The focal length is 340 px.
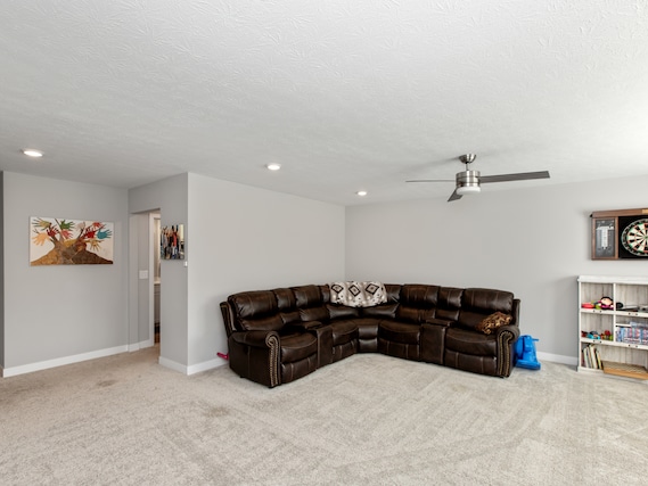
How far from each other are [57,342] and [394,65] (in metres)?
5.23

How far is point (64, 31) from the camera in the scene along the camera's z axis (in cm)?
153

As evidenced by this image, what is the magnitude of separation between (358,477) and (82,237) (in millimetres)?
4621

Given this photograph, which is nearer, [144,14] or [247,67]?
[144,14]

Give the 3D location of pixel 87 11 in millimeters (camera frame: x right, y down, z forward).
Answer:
(-959, -936, 1400)

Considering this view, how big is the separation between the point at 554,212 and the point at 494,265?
1.07 m

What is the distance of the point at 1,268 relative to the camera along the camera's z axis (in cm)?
417

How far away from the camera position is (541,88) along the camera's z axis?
2.03m

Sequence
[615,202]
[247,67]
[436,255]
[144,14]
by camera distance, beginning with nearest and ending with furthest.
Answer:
1. [144,14]
2. [247,67]
3. [615,202]
4. [436,255]

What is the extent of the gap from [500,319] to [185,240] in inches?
159

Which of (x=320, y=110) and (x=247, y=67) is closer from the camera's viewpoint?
(x=247, y=67)

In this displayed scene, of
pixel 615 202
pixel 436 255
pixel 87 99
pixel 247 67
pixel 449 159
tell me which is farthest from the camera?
pixel 436 255

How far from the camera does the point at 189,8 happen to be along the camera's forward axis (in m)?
1.38

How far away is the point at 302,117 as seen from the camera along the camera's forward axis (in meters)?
2.48

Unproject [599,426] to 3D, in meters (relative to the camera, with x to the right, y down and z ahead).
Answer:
(2.32, 1.55, 2.88)

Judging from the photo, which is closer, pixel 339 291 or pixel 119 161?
pixel 119 161

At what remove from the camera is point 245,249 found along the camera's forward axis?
15.9 feet

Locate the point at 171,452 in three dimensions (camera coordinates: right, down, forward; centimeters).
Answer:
(-112, 153, 253)

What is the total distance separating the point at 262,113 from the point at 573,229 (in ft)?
14.6

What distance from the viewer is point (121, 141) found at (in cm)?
302

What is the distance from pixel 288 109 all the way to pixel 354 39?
862 millimetres

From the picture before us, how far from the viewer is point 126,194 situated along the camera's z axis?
521cm

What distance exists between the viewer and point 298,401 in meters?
3.39
